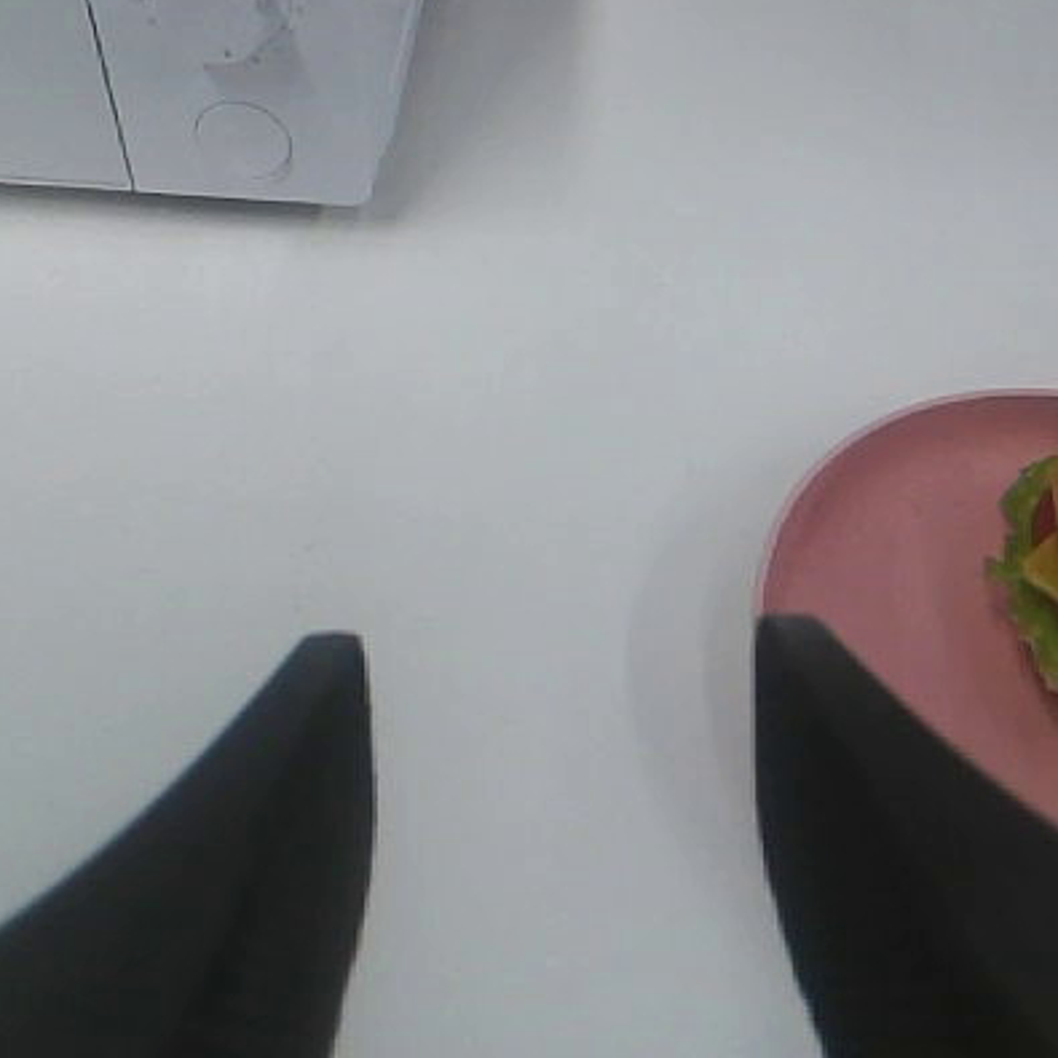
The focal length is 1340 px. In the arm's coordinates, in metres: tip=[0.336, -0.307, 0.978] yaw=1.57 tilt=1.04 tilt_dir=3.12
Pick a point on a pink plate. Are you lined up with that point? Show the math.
Pink plate: pixel (895, 547)
Spot straight below the gripper: below the image
Offset right in the image ≈ 0.128 m
Offset up in the image ≈ 0.171 m
Image right, in the arm's axes = (cos(yaw), sin(yaw)) = (cos(1.57), sin(1.57)) = (0.001, 1.000)
Image up, in the arm's axes = (-sin(yaw), cos(yaw)) = (-1.000, 0.001)
Move = offset right * image right + offset up * image up = 0.128 * (0.001, 1.000) + 0.171 * (-1.000, 0.001) = (-0.171, 0.128) m
New position = tip + move = (0.336, -0.307) + (-0.171, 0.128) = (0.165, -0.179) m
Distance to move = sqrt((-0.171)^2 + 0.128^2) = 0.214 m
Lined up (within 0.02 m)? 0.214 >= 0.02, so no
